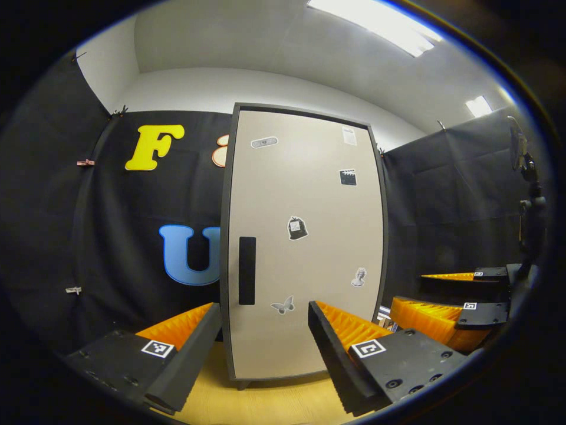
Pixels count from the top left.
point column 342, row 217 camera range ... 40.2 cm
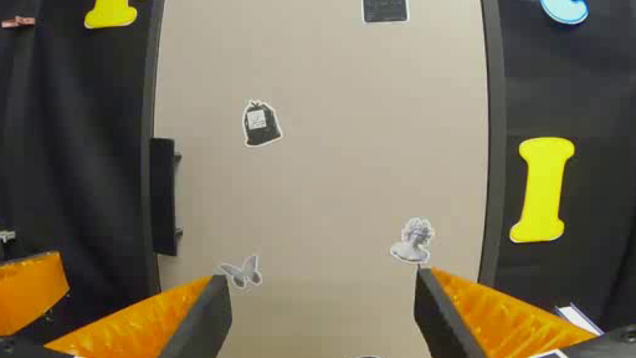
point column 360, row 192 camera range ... 36.0 cm
